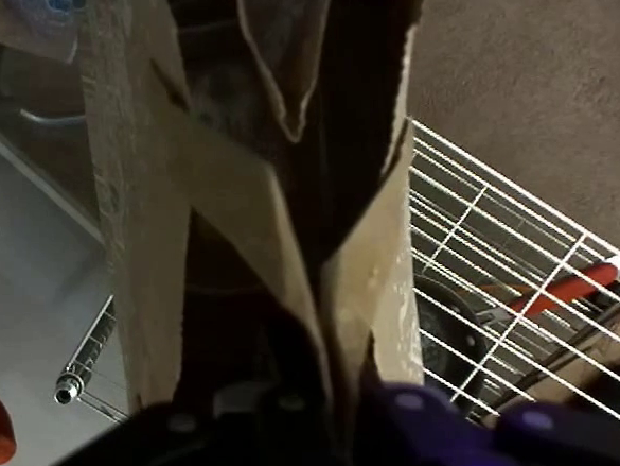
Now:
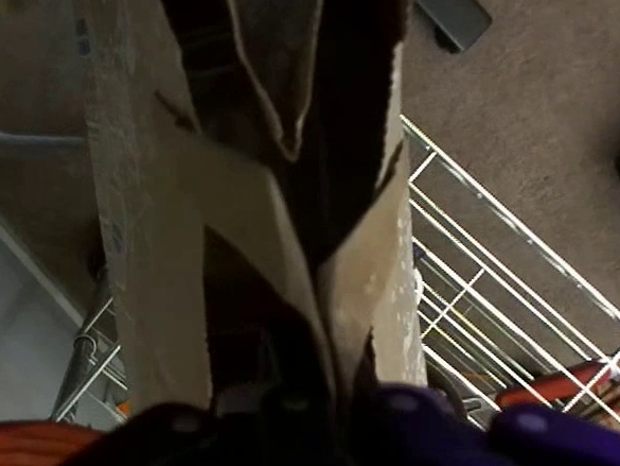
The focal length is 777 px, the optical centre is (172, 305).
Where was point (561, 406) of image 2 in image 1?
[579, 307]
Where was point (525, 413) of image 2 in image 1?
on the gripper
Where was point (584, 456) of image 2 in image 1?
on the gripper
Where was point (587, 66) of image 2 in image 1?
out of view
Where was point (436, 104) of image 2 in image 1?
[473, 22]
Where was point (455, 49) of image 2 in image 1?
out of view
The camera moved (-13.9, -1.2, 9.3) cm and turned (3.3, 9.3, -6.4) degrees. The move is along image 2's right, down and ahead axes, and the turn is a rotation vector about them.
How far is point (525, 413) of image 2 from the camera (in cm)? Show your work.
Match in image 1: it moves with the camera, so can't triangulate
Depth ≈ 12.5 cm
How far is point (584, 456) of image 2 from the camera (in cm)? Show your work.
Match in image 1: it moves with the camera, so can't triangulate
Depth ≈ 11.2 cm
